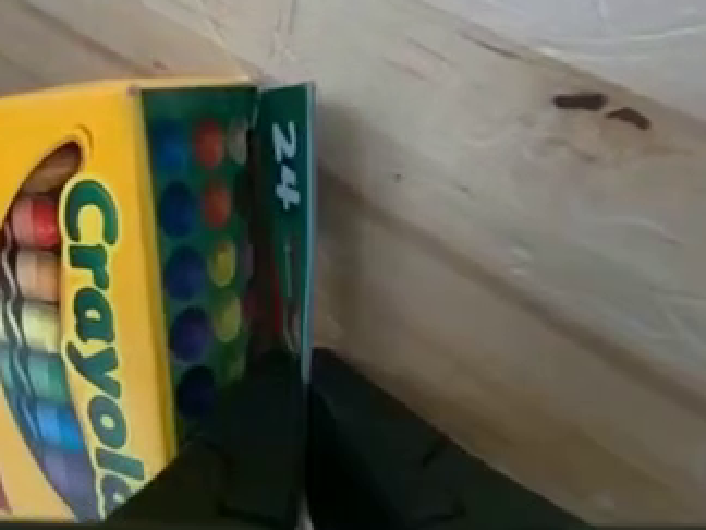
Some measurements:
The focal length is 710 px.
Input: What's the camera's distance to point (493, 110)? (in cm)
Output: 8.2 centimeters
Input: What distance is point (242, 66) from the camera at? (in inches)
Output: 3.7 inches
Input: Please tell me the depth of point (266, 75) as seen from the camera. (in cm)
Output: 9.3 centimeters
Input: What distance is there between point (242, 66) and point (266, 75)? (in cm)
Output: 0.4 centimeters
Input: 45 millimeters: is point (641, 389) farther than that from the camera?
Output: Yes
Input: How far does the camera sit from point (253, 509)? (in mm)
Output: 60 millimeters
